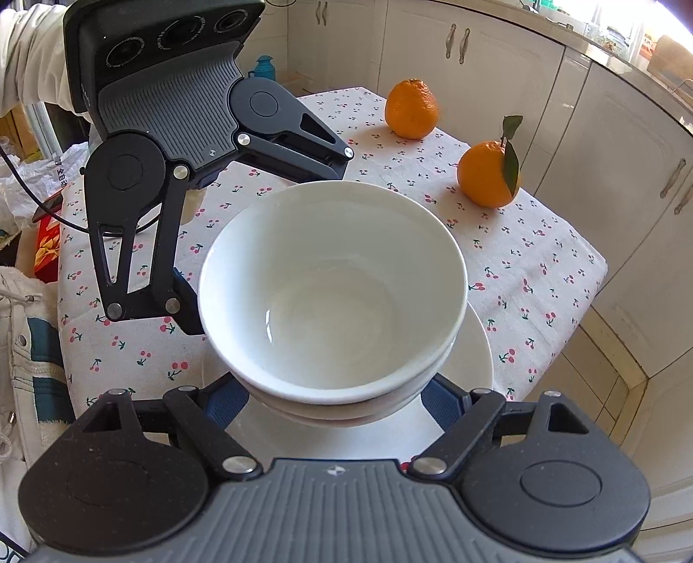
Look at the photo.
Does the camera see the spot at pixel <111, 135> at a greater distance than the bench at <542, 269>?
No
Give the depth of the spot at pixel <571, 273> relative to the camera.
~31.0 cm
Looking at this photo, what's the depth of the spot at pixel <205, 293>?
~11.4 cm
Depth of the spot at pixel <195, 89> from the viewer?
~14.7 cm
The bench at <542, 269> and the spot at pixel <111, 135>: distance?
~39.7 cm
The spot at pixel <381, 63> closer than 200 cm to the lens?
Yes
